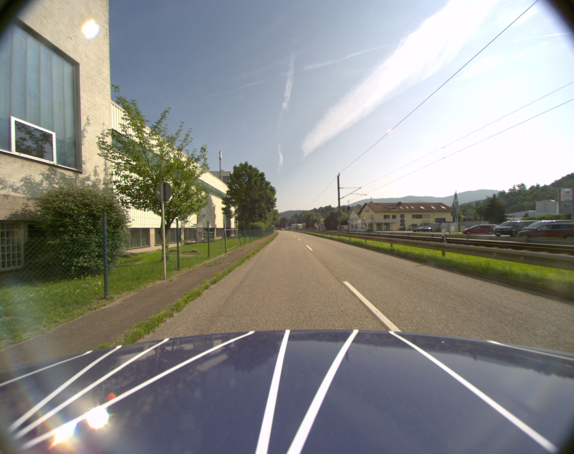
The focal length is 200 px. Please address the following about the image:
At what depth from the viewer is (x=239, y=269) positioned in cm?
845

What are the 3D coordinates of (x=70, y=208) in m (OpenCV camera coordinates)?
(-5.97, -0.57, 5.53)

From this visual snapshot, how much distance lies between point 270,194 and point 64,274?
78.6 feet

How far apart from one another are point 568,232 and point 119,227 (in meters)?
27.3

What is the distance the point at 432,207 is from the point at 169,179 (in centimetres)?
8105

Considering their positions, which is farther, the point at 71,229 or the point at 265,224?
the point at 265,224

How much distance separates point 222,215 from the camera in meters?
35.6

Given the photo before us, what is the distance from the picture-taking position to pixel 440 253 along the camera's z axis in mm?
7741

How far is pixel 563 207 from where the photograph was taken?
19.9 metres

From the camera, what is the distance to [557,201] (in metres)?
20.1

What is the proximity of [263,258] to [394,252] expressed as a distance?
7038mm

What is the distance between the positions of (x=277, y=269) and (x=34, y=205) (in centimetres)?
779

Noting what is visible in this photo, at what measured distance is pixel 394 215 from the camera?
69.1 meters

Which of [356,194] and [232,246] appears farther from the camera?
[356,194]

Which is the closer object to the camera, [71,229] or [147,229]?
[71,229]

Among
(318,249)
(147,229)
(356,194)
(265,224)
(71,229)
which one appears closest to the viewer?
(71,229)

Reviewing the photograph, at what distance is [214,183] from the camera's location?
104 feet

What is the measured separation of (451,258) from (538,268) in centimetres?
389

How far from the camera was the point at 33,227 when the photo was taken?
508 centimetres

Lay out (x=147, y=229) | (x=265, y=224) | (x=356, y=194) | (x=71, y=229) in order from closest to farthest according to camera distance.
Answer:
(x=71, y=229)
(x=147, y=229)
(x=356, y=194)
(x=265, y=224)

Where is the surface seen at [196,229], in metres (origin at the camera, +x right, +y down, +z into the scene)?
(-11.48, 0.03, 25.37)

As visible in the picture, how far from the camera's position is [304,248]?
16.1 meters

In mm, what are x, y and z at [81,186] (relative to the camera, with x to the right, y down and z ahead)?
(-7455, -1531, 7283)
